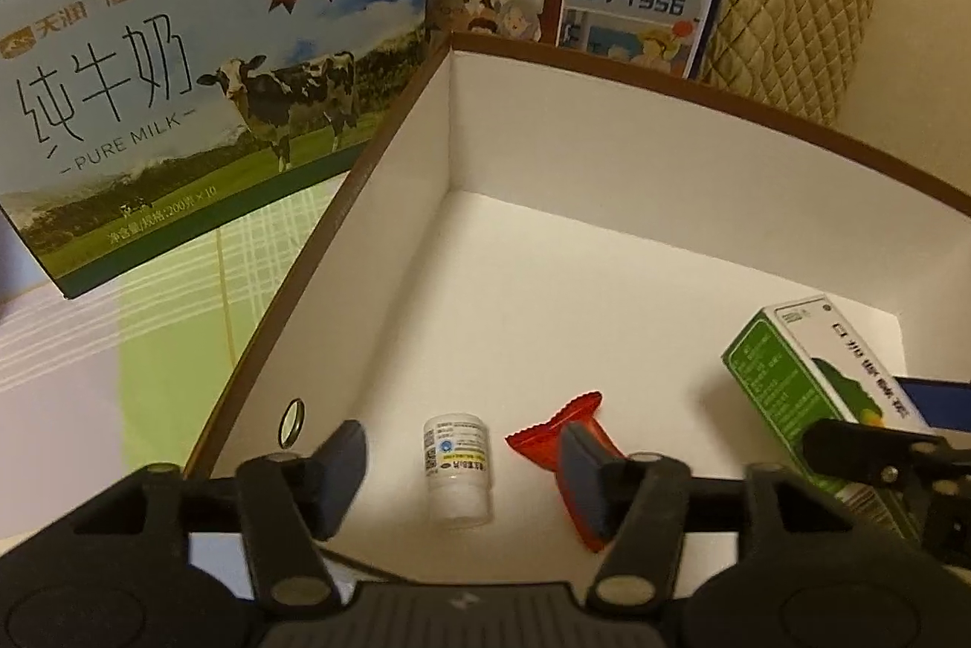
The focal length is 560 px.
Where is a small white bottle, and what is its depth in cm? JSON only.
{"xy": [457, 479], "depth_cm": 22.8}
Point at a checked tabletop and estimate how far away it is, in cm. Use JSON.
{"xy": [108, 345], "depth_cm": 28.2}
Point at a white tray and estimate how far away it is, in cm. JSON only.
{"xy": [555, 181], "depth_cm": 32.8}
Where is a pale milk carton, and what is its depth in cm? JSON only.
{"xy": [183, 70], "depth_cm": 24.2}
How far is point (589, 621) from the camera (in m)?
0.055
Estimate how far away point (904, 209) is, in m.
0.248
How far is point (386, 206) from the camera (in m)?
0.245
